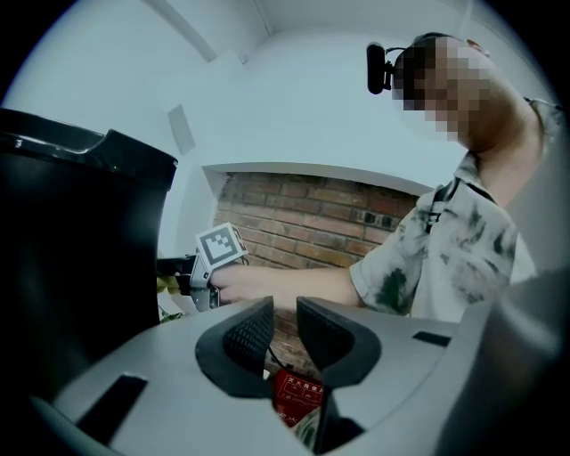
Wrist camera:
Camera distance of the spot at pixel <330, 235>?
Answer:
49.9 centimeters
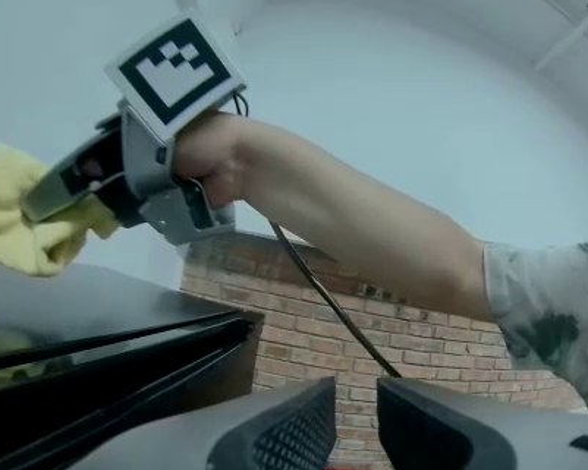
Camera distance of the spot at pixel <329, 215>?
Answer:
16.5 centimeters
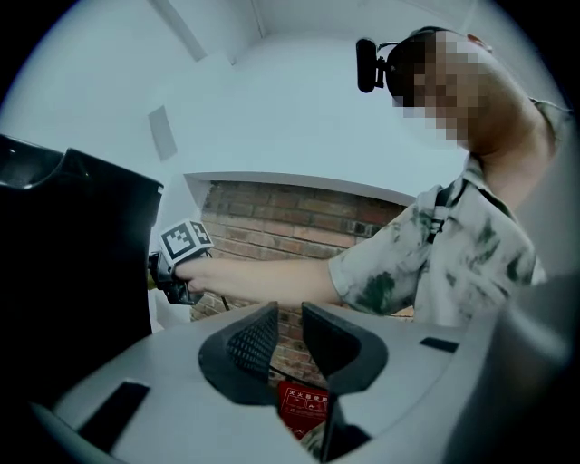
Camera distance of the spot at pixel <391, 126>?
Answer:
34.1 centimeters
